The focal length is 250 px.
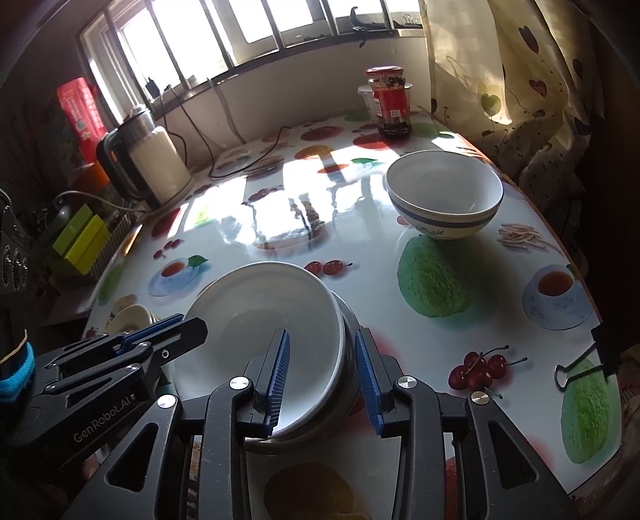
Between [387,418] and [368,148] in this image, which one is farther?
[368,148]

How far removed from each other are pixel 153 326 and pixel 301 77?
0.63 m

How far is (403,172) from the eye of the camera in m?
0.22

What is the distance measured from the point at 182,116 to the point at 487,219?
74.9 cm

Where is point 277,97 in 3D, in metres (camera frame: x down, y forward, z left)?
(-0.453, 0.517, 0.111)

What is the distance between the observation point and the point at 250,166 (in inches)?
18.36

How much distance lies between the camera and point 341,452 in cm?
13.5

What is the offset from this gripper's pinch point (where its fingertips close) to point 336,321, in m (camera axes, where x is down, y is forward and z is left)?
(-0.011, -0.005, -0.008)

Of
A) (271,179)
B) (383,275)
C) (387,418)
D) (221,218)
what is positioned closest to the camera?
(387,418)

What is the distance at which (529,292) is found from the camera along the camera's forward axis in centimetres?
15.8

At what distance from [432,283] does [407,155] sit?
133 millimetres

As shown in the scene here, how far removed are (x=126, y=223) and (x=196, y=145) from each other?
298 millimetres

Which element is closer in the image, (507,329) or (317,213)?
(507,329)

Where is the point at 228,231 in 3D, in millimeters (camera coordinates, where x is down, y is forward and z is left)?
(-57, 330, 130)

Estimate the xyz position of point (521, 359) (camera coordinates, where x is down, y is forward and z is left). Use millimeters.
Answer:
(66, 131, -153)

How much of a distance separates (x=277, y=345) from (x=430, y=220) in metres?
0.14

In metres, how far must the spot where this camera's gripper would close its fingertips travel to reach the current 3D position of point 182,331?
0.08

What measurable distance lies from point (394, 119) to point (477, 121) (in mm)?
225

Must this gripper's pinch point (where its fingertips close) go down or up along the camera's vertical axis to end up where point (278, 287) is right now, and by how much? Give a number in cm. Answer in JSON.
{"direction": "up", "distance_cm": 2.7}

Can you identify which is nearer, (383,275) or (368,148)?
(383,275)

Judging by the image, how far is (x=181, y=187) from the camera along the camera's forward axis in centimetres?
47.7

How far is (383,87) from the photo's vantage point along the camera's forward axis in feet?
1.03

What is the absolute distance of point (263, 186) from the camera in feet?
1.26

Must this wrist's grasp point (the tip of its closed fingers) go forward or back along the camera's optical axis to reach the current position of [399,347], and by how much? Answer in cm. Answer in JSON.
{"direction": "forward", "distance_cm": 4.3}

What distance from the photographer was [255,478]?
131 millimetres

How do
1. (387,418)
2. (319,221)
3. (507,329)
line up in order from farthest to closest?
(319,221)
(507,329)
(387,418)

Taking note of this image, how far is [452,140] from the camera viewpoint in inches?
13.44
